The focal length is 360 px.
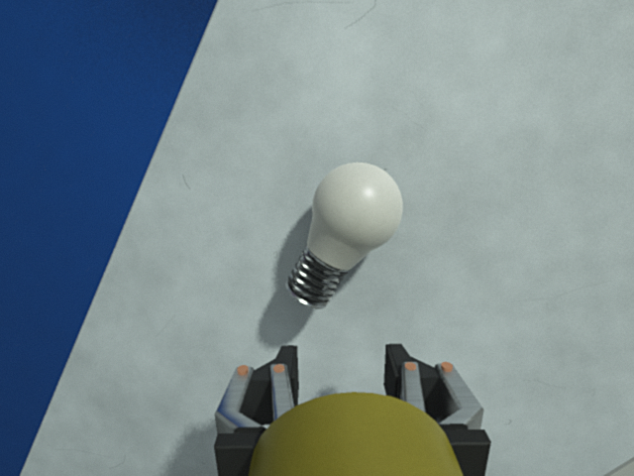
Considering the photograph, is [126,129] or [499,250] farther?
[126,129]

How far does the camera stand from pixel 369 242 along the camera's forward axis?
0.532 feet

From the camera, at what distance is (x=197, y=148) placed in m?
0.20

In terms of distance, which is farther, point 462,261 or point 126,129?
point 126,129

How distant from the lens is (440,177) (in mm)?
186

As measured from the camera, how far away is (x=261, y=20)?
0.599ft

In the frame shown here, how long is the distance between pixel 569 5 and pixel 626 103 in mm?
51

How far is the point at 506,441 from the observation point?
21.7cm

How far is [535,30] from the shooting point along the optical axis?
0.537 ft

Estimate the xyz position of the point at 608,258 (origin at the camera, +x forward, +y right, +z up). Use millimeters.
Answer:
(182, 148, -10)

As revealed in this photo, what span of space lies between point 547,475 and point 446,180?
0.626 ft

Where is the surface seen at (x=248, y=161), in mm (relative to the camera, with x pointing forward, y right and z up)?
(202, -39, 43)

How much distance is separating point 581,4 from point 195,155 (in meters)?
0.20

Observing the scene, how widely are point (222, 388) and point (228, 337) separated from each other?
0.130 feet

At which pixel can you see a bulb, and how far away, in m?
(344, 229), 0.158 m

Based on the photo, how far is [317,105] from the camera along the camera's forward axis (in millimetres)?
188

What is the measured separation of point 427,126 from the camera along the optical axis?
181 millimetres
